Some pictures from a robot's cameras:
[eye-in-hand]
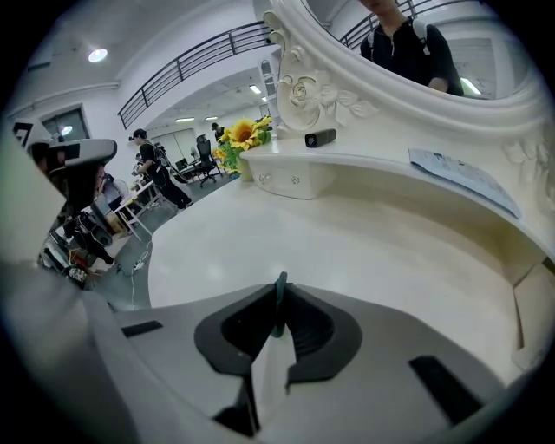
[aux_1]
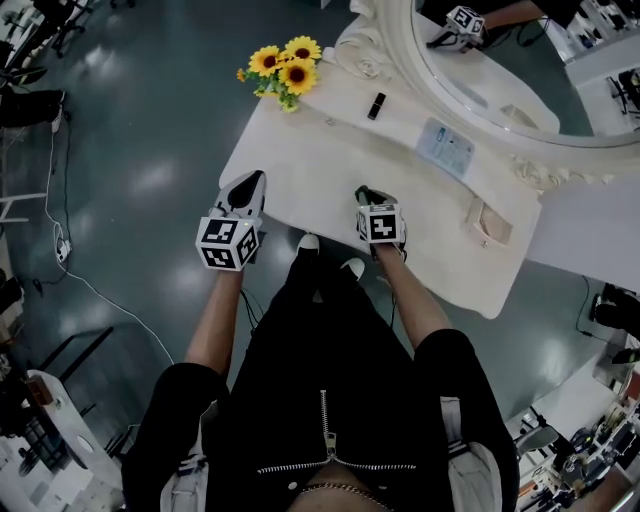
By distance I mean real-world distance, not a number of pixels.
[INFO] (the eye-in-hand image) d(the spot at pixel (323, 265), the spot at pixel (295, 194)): 6 in.
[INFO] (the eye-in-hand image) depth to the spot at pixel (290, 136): 12 in.
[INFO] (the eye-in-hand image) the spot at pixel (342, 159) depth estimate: 6 in.
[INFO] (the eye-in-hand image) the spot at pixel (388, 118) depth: 6 in.
